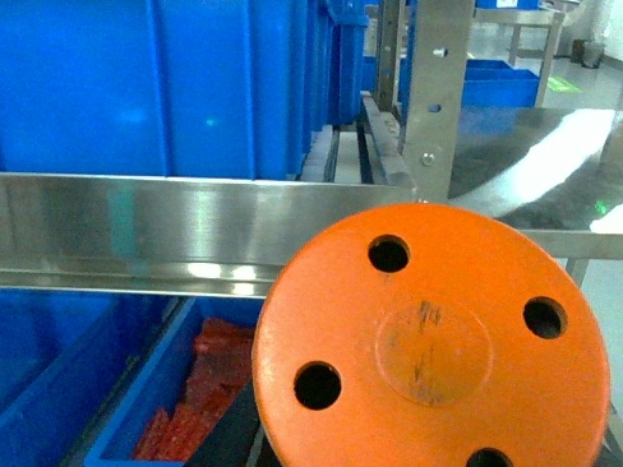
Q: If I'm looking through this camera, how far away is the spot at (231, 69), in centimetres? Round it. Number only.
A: 37
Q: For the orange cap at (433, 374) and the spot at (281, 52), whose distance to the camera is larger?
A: spot at (281, 52)
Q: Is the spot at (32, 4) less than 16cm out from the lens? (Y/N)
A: N
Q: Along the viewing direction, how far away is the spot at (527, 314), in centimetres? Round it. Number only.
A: 7
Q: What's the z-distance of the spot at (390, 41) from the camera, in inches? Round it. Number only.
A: 41
